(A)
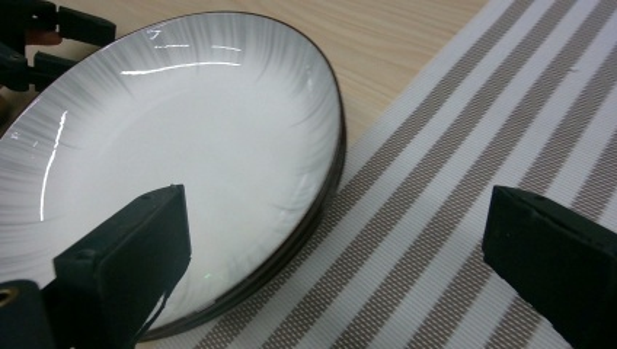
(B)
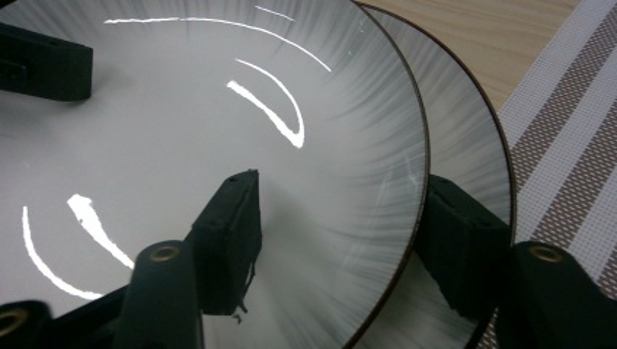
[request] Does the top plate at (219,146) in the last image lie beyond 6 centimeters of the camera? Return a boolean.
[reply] true
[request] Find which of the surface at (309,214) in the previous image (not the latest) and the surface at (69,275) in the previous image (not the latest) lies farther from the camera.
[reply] the surface at (309,214) in the previous image (not the latest)
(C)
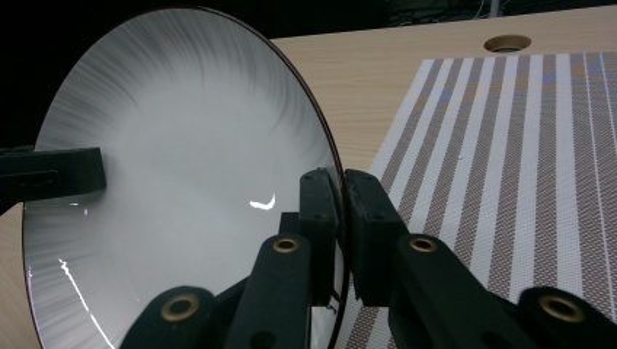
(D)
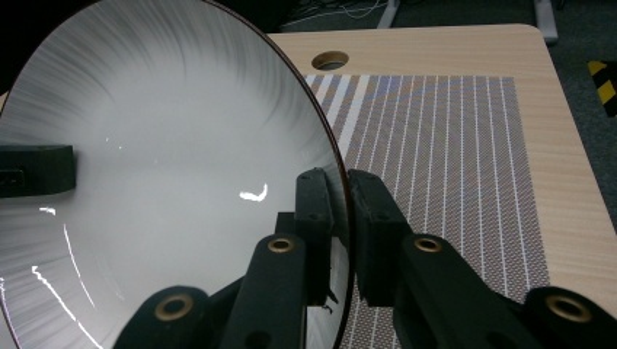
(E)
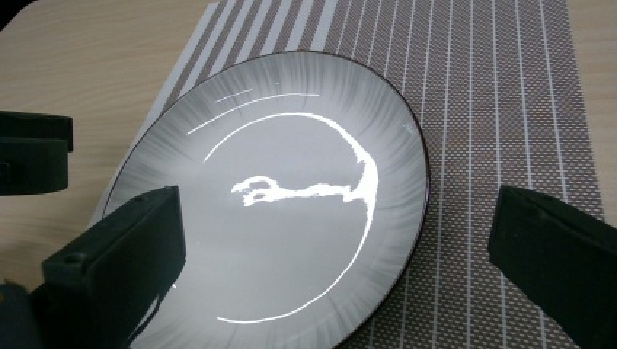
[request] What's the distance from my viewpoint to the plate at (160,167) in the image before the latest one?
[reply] 15.3 centimeters
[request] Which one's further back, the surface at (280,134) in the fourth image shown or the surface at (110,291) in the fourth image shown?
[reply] the surface at (110,291) in the fourth image shown
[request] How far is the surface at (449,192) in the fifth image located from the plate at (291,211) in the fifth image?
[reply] 8.5 centimeters
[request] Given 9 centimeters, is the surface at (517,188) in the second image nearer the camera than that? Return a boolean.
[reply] false
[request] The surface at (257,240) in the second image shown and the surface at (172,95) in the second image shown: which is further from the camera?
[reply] the surface at (172,95) in the second image shown
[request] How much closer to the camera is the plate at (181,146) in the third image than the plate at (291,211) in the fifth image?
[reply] 2.5 centimeters
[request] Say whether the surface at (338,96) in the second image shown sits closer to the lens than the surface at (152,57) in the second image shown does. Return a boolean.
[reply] true
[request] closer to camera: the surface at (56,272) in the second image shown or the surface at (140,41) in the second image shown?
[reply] the surface at (56,272) in the second image shown
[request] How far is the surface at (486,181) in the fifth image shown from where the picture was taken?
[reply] 15.5 centimeters
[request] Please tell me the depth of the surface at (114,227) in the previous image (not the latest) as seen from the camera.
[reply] 15.9 centimeters
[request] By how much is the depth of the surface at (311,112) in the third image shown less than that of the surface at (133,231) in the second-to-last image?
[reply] 5.5 centimeters
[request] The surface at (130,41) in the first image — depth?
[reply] 20.3 centimeters
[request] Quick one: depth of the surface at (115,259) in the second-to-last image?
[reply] 15.7 centimeters
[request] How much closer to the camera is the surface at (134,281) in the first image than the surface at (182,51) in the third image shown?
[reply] 6.9 centimeters
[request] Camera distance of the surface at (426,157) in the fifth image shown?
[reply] 13.6 centimeters
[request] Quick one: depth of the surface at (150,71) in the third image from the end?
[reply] 14.9 centimeters
